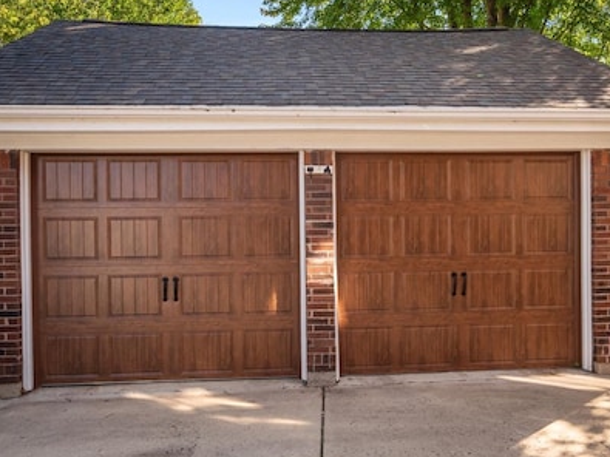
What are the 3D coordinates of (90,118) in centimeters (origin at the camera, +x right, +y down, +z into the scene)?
(-186, -96, 502)

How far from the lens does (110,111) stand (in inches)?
196

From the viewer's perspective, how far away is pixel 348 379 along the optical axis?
18.5ft

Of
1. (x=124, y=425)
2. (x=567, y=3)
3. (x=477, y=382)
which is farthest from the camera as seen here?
(x=567, y=3)

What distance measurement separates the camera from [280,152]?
5628 millimetres

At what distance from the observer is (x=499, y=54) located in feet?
22.7

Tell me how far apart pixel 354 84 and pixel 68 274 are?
133 inches

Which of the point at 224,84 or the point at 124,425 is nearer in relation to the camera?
the point at 124,425

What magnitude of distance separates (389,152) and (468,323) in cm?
193

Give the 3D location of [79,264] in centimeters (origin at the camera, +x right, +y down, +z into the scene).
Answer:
(-217, 35, 554)

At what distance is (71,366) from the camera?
557cm

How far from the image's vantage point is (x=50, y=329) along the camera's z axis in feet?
18.2

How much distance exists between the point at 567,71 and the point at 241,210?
391 cm

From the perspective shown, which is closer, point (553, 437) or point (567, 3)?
point (553, 437)

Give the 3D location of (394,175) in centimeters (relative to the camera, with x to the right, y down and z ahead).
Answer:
(90, -54, 574)

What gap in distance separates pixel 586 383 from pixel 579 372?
39 cm

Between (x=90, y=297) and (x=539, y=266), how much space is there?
4509 millimetres

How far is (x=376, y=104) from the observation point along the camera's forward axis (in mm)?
5318

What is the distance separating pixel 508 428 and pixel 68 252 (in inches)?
166

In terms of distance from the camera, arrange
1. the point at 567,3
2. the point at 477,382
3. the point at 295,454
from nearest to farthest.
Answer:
the point at 295,454 < the point at 477,382 < the point at 567,3

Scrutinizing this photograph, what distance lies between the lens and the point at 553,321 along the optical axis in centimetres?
585

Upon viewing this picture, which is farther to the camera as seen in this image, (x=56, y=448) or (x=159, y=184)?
(x=159, y=184)

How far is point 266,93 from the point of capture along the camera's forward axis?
17.9ft
